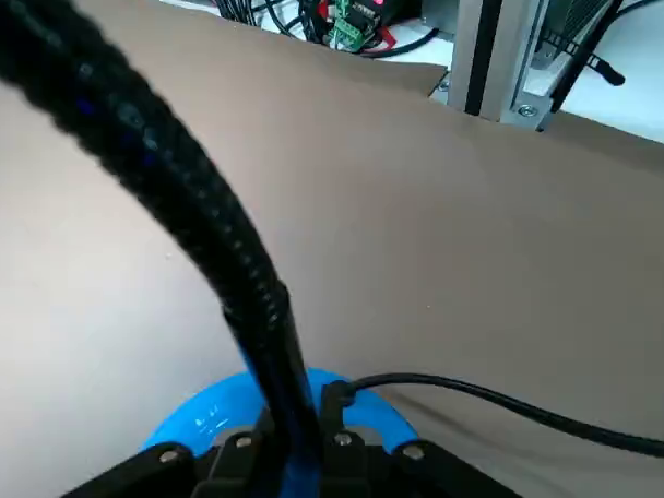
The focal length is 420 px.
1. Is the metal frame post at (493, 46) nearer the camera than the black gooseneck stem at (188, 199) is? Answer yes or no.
No.
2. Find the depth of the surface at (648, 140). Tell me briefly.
Roughly 26 cm from the viewpoint.
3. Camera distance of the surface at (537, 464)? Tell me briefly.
Estimated at 17 cm.
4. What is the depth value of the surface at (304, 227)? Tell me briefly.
Estimated at 25 cm.
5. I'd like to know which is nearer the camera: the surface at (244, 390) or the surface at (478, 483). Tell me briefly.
the surface at (478, 483)
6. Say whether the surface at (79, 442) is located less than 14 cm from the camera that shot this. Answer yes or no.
No.
